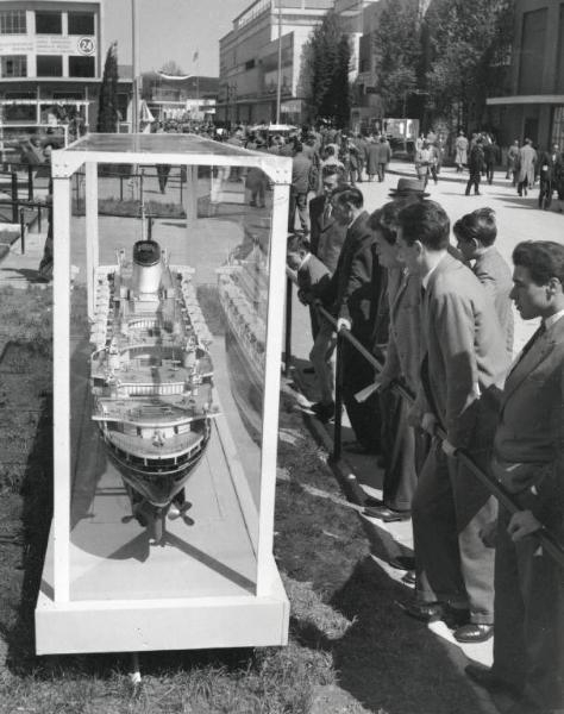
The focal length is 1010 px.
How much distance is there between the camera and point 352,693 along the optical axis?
4.42 m

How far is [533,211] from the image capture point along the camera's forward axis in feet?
94.7

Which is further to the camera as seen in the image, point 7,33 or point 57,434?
point 7,33

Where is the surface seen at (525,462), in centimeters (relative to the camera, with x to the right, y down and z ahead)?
(95, 41, 395)

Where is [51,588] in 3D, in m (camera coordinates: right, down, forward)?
(-1.01, 1.01, 4.42)

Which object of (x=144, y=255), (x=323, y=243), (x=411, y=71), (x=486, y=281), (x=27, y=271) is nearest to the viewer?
(x=486, y=281)

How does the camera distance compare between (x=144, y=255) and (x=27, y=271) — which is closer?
(x=144, y=255)

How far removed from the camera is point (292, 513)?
6.43m

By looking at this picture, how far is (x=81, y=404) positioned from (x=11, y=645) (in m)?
1.96

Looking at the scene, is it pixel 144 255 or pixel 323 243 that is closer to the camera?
pixel 144 255

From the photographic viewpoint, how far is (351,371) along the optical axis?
25.3 ft

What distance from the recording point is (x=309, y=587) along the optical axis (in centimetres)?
541

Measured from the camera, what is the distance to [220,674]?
14.8ft

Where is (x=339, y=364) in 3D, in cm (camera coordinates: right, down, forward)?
(42, 6, 735)

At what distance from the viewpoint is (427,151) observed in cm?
3606

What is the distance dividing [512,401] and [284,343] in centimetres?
719

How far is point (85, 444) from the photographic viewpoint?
19.9ft

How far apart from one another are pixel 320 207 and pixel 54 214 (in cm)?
812

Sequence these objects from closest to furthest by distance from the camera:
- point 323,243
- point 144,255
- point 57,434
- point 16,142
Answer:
point 57,434
point 144,255
point 323,243
point 16,142

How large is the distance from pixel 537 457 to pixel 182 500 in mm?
2012

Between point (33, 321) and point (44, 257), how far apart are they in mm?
3424

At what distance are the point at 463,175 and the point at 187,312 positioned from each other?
41324 mm

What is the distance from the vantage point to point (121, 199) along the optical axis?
13.0 metres
